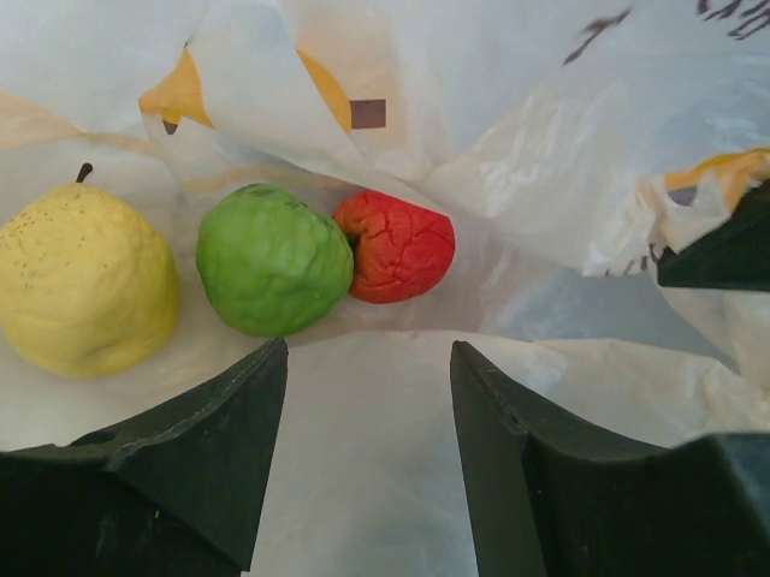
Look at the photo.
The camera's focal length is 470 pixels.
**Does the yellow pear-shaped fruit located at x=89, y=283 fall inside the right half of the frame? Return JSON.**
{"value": "no"}

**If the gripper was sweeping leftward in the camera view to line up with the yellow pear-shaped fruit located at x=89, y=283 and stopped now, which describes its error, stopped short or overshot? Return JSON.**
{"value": "stopped short"}

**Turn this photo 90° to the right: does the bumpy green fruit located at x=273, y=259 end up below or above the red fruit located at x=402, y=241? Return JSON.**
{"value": "above"}

